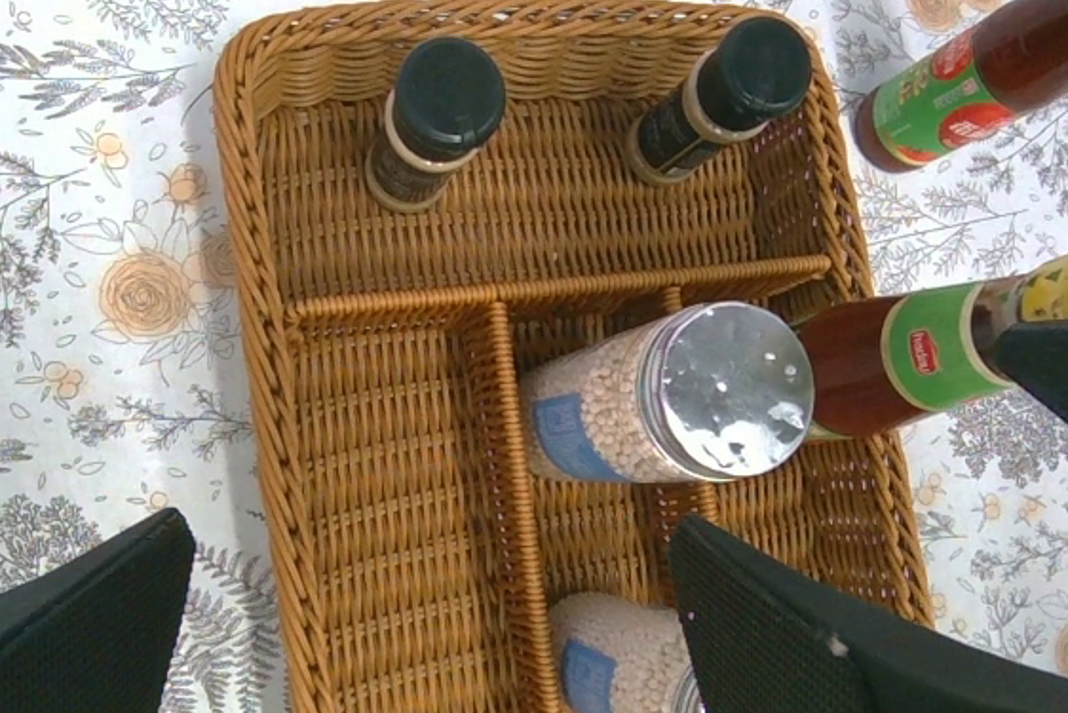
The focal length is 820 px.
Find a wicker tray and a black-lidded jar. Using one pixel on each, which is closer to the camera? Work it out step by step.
Wicker tray: at (403, 305), depth ~ 33.5 cm
Black-lidded jar: at (449, 96), depth ~ 29.2 cm
Compare the depths: 29.2 < 33.5
Answer: black-lidded jar
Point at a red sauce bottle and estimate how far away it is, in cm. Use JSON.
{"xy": [1065, 29], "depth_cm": 35.7}
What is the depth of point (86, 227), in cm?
36.7
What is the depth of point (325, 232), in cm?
38.4
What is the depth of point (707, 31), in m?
0.387
